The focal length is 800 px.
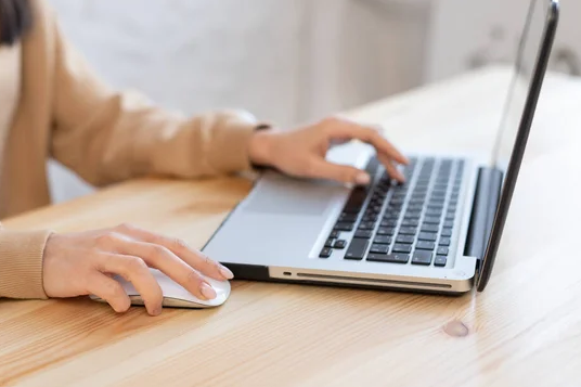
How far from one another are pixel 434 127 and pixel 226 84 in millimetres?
1048

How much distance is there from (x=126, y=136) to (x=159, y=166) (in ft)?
0.30

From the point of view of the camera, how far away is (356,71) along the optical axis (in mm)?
2318

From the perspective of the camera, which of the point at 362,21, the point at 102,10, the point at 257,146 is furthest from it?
the point at 362,21

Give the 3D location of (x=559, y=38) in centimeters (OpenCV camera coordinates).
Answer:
(64, -37, 189)

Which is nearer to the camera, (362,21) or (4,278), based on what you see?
(4,278)

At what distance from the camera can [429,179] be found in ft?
3.05

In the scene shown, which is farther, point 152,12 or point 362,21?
point 362,21

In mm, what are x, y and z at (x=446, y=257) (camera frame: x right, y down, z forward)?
(138, 57, 710)

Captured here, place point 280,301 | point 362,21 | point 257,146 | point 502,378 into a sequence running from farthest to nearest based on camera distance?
point 362,21 > point 257,146 > point 280,301 > point 502,378

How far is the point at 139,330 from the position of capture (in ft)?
2.11

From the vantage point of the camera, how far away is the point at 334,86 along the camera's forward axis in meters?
2.32

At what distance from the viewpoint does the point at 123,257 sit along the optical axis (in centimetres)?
68

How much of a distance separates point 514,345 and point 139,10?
143cm

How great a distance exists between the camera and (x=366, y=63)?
2.31m

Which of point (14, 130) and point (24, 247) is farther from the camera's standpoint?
point (14, 130)

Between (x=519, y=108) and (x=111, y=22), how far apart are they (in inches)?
45.0

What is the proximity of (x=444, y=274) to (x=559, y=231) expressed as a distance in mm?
210

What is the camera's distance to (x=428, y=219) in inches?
31.6

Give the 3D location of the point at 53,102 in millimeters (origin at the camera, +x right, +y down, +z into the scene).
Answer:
(-337, -129, 1129)

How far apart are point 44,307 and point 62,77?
1.69ft

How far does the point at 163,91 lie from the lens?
1959mm

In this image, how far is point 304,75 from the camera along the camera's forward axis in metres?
2.34
